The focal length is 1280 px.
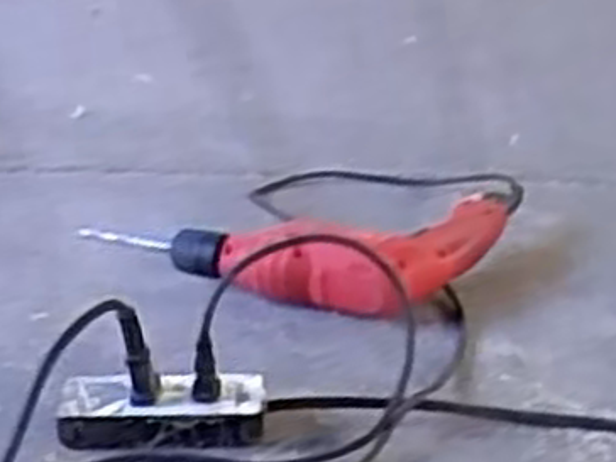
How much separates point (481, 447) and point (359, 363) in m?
0.136

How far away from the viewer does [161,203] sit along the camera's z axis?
4.064 ft

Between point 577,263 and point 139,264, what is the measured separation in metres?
0.371

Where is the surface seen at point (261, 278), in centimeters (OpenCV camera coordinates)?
(-3.8, 3.8, 102.6)

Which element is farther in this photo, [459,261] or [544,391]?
[459,261]

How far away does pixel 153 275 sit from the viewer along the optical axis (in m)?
1.109

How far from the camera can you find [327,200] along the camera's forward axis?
47.32 inches

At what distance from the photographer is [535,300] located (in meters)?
1.029

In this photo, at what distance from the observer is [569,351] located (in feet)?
3.163

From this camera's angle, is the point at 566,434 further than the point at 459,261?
No

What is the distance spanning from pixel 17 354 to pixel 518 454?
0.398 meters

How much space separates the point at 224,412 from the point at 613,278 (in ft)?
1.257

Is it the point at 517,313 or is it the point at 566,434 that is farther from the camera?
the point at 517,313

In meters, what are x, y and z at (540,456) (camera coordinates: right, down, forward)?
(0.152, 0.147, 0.841)

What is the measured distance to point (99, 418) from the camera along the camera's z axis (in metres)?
0.854

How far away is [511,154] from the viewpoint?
1444 mm

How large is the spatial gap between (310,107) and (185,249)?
53.3cm

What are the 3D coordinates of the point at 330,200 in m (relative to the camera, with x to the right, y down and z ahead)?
(0.021, -0.028, 1.200)

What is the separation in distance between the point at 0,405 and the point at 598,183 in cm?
62.0

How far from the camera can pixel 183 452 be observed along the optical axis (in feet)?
2.738

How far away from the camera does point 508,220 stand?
1109mm
